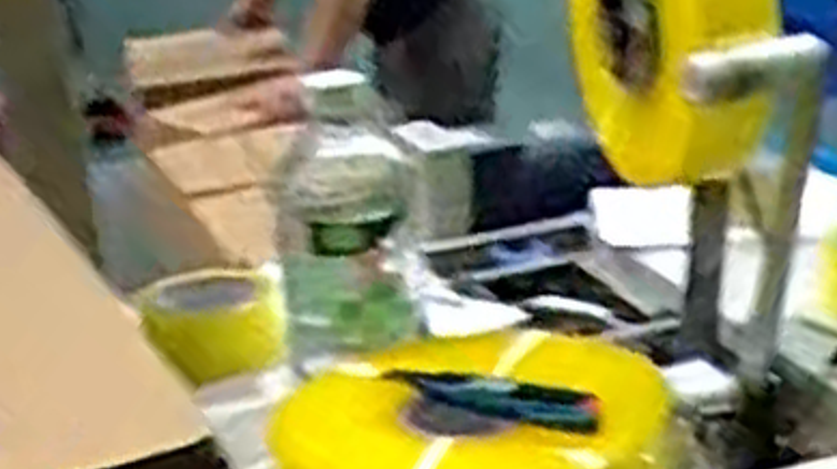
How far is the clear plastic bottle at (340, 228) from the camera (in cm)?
98.0
